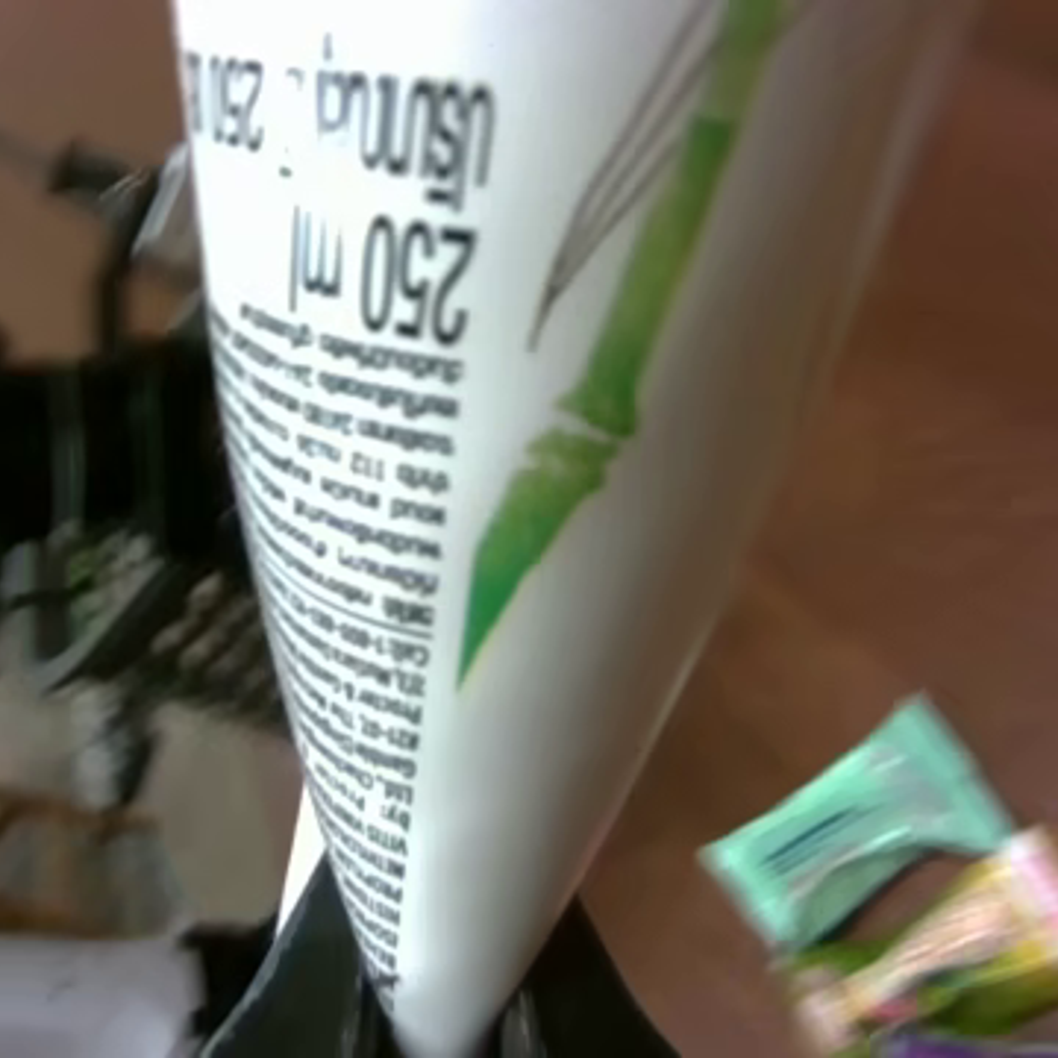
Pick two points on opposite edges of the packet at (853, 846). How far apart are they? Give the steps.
Physical span ≈ 13.2 cm
Endpoints: (753, 922), (971, 758)
Apparent span = √((971 - 753)² + (922 - 758)²) = 273 px
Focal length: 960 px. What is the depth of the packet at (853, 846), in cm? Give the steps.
Distance = focal length × physical span / apparent span = 960 × 13.2 / 273 = 46.4 cm
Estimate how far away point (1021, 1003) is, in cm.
38.4
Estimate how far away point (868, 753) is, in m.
0.47
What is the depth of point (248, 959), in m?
0.51
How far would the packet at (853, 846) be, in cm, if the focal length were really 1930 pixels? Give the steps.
Distance = focal length × physical span / apparent span = 1930 × 13.2 / 273 = 93.3 cm
